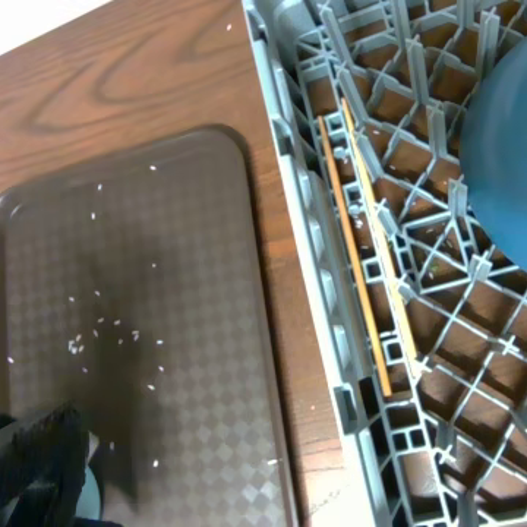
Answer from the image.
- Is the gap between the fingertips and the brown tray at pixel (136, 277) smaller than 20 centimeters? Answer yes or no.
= No.
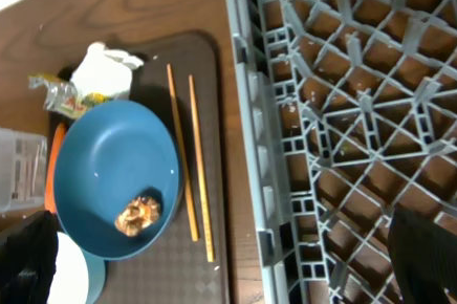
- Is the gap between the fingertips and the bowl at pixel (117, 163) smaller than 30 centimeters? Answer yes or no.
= No.
